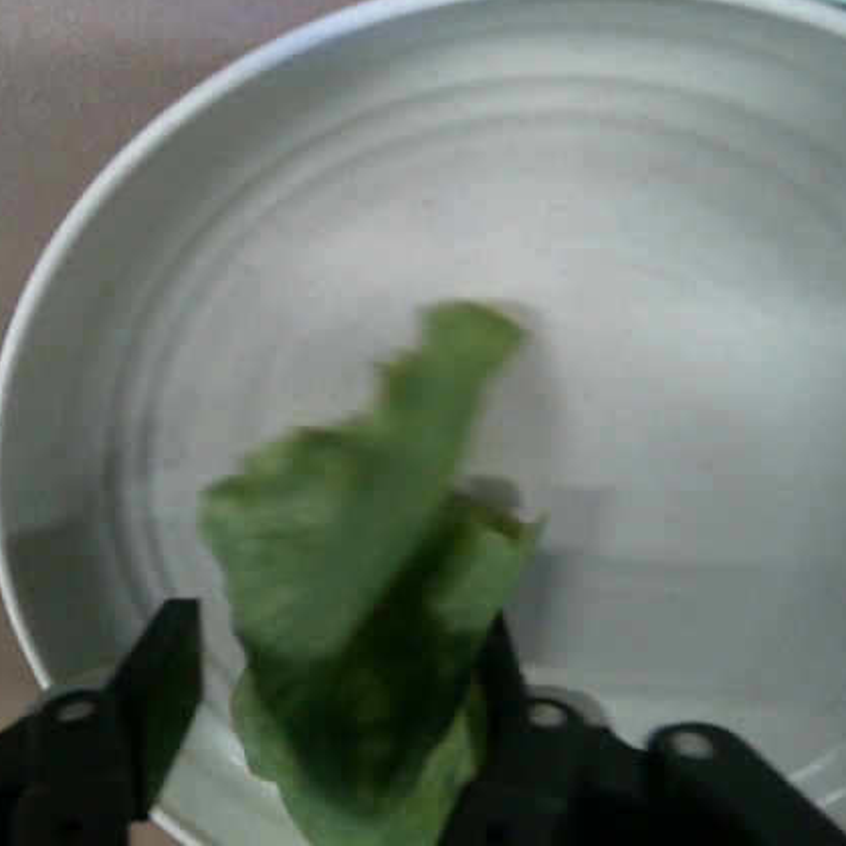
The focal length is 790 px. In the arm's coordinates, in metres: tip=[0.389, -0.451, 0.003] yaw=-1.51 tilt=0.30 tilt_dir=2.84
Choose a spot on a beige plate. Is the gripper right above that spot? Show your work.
Beige plate: pixel (737, 384)
Where the gripper would land: (330, 666)
Gap right in the picture ≈ 0.075 m
Gap up in the picture ≈ 0.065 m
Picture right, in the arm's axes = (cos(yaw), sin(yaw)) = (cos(-1.51), sin(-1.51)) = (0.061, -0.998)
Picture up, in the arm's axes = (-sin(yaw), cos(yaw)) = (0.998, 0.061)
Move = gap right * picture right + gap up * picture up = 0.075 * (0.061, -0.998) + 0.065 * (0.998, 0.061) = (0.069, -0.071) m
Target = tip + move = (0.389, -0.451) + (0.069, -0.071) = (0.458, -0.522) m
Length of the move = sqrt(0.069^2 + (-0.071)^2) = 0.099 m
Lined up (within 0.02 m)? 0.099 >= 0.02, so no
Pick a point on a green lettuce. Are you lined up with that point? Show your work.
Green lettuce: pixel (352, 544)
Where the gripper would land: (330, 666)
Gap right in the picture ≈ 0.010 m
Gap up in the picture ≈ 0.046 m
Picture right, in the arm's axes = (cos(yaw), sin(yaw)) = (cos(-1.51), sin(-1.51)) = (0.061, -0.998)
Picture up, in the arm's axes = (-sin(yaw), cos(yaw)) = (0.998, 0.061)
Move = gap right * picture right + gap up * picture up = 0.010 * (0.061, -0.998) + 0.046 * (0.998, 0.061) = (0.047, -0.007) m
Target = tip + move = (0.389, -0.451) + (0.047, -0.007) = (0.436, -0.458) m
Length of the move = sqrt(0.047^2 + (-0.007)^2) = 0.048 m
Lined up (within 0.02 m)? 0.048 >= 0.02, so no
